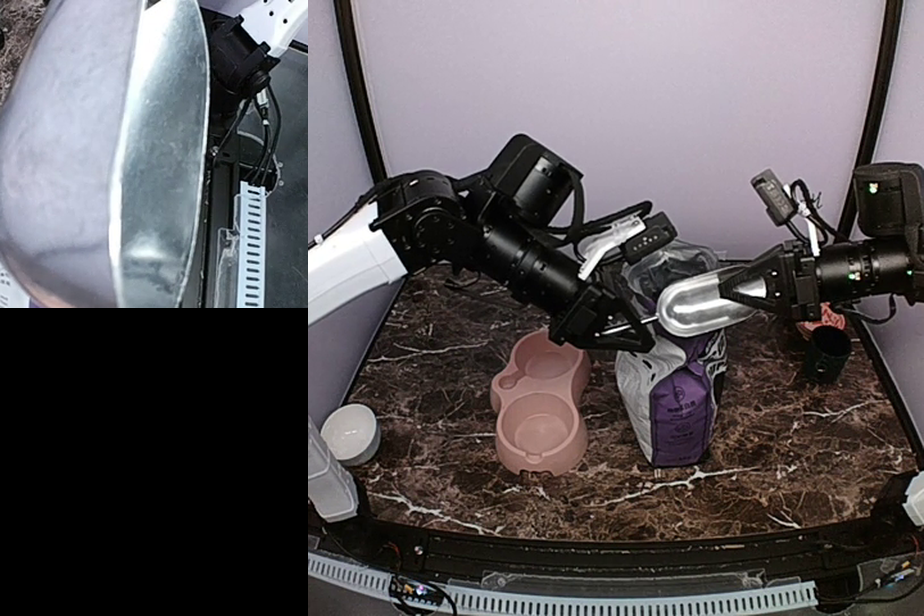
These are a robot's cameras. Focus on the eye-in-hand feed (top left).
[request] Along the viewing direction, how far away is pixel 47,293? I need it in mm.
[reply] 63 millimeters
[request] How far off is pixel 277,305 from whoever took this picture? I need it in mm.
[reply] 449 millimeters
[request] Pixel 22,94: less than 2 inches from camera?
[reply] no
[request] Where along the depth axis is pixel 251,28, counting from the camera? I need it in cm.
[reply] 43.1 centimeters
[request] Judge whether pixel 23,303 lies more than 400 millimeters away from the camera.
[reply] no
